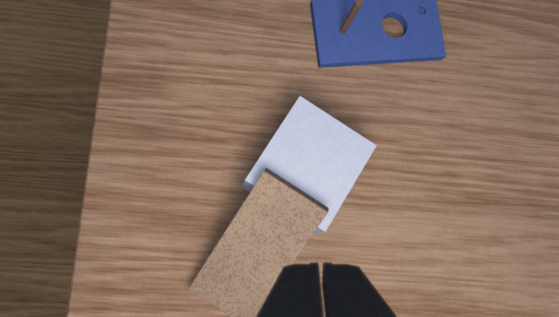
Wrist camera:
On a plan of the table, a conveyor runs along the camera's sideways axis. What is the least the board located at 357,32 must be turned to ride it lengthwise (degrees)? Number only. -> 6
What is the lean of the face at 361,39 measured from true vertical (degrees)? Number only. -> 90
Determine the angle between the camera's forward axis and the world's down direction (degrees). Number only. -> 12
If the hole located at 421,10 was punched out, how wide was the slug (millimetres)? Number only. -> 10
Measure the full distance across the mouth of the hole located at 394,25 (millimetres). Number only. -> 27
